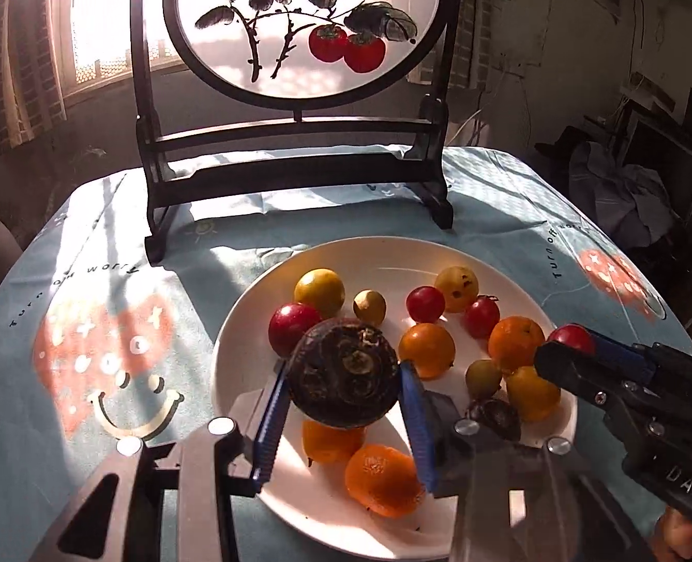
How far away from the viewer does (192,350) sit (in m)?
0.221

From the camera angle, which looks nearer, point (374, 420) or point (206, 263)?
point (374, 420)

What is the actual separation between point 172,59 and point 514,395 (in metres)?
1.035

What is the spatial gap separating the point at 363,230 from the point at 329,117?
0.139 m

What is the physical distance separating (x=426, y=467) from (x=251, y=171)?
1.161 ft

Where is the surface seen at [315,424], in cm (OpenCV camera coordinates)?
(-1.6, 7.7, 15.8)

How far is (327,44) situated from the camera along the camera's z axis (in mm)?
263

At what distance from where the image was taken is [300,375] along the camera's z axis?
0.348 ft

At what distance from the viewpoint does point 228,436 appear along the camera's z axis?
0.235 ft

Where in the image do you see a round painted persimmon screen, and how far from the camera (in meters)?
(302,25), 0.247 meters

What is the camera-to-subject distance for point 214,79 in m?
0.276

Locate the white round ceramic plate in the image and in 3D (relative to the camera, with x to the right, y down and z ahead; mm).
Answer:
(239, 350), at (-72, 47, 204)

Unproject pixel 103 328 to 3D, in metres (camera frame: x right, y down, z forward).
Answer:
(-0.216, 0.041, 0.221)

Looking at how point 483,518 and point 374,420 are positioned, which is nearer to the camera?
point 483,518

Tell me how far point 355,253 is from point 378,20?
248mm

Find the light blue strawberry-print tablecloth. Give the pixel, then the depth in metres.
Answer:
(84,319), 0.221 metres

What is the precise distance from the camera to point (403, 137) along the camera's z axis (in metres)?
0.964

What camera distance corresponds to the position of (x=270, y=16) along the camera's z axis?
0.774 ft

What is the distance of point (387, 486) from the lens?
0.412 feet

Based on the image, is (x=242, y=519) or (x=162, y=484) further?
(x=242, y=519)
